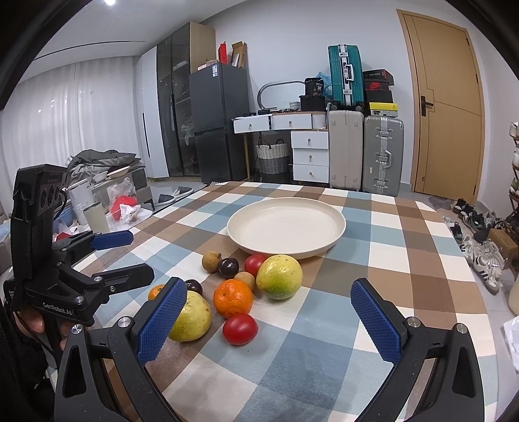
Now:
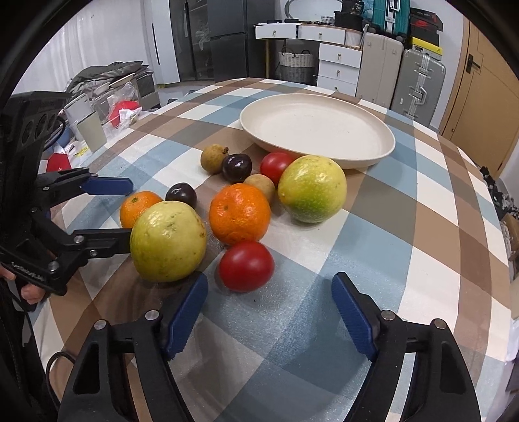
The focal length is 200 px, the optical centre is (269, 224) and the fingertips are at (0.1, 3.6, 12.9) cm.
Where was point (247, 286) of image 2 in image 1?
[242, 341]
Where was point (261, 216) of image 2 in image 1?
[246, 298]
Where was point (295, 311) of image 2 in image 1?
[276, 354]
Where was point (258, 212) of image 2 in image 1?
[244, 295]
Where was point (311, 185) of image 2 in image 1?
[275, 275]
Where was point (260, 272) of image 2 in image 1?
[250, 332]
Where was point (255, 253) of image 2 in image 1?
[246, 320]
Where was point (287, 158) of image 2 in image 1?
[262, 258]
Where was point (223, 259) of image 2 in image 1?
[225, 324]
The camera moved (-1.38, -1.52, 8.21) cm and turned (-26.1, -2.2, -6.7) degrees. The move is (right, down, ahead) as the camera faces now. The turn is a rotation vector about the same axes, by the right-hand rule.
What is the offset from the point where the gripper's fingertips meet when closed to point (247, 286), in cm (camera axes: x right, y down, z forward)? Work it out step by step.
Same point in image 1: (242, 341)
Lens distortion: too large to triangulate
Depth: about 11.7 cm
Right of the camera: about -1.3 cm
Down from the camera: about 3.8 cm
Offset = (right, down, depth) - fingertips = (-1.3, 3.8, 11.7) - (0.1, 3.6, 12.9) = (-1.4, 0.2, -1.2) cm
Between the fingers? yes
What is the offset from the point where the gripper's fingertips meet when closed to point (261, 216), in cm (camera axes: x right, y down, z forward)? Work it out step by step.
Same point in image 1: (246, 298)
Lens distortion: too large to triangulate
Depth: about 13.2 cm
Right of the camera = (x - centre x) * depth / focal length = (261 - 269) * 13.2 / 200 = -0.5 cm
Down from the camera = (y - centre y) * depth / focal length = (216 - 224) * 13.2 / 200 = -0.5 cm
Offset = (right, down, depth) - fingertips = (-0.5, -0.5, 13.2) - (0.1, 3.6, 12.9) = (-0.6, -4.1, 0.3) cm
Between the fingers? no
